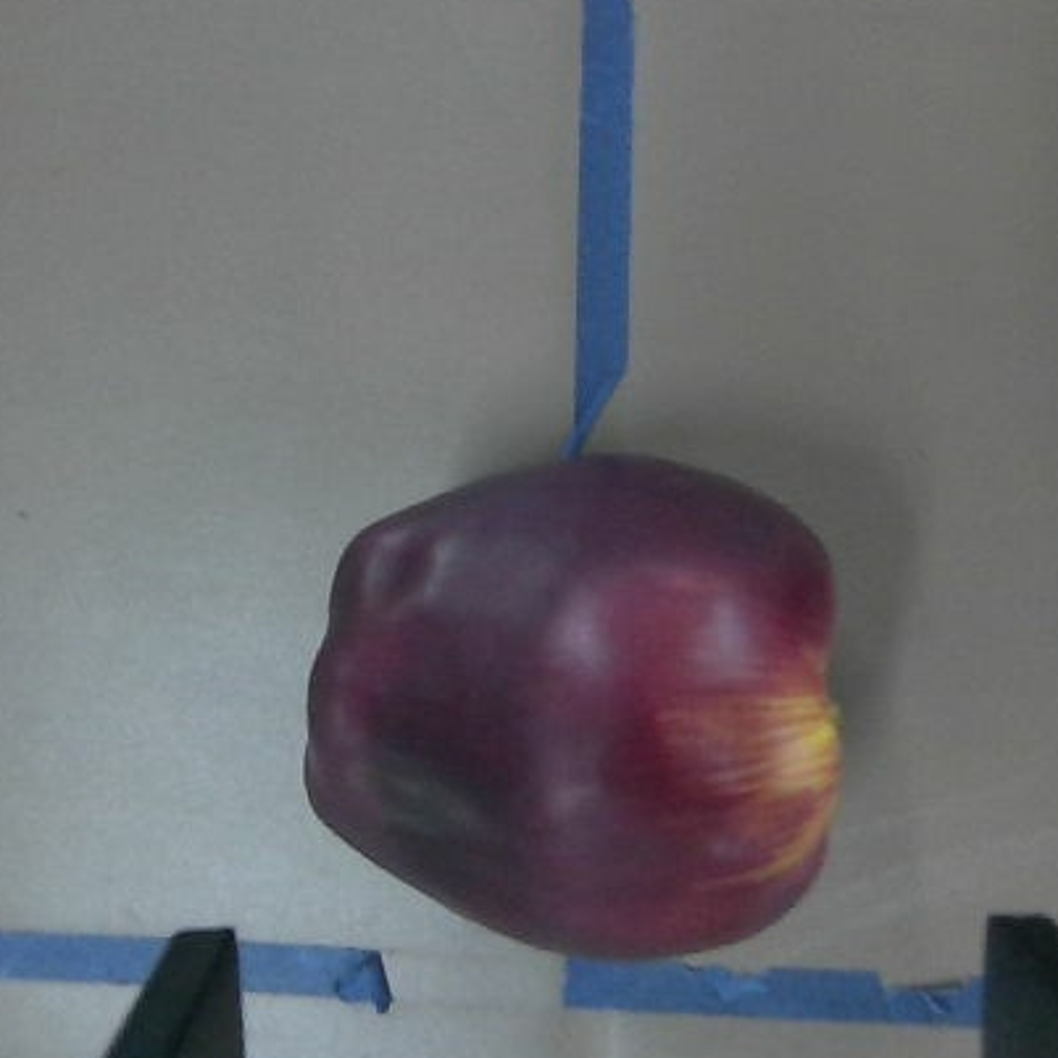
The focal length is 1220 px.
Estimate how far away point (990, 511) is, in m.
0.225
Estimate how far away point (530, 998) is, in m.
0.235
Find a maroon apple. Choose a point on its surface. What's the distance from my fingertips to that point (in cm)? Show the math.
Where the fingertips would meet: pixel (606, 956), depth ≈ 16.0 cm
Maroon apple: pixel (575, 717), depth ≈ 17.8 cm
Ahead = object depth - fingertip depth = 17.8 - 16.0 = 1.8 cm
Right of the fingertips ≈ -0.3 cm
Down from the fingertips ≈ -2.8 cm
Total distance = √(ahead² + right² + down²) = √(1.8² + (-0.3)² + (-2.8)²) = 3.3 cm
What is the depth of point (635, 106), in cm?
22.9
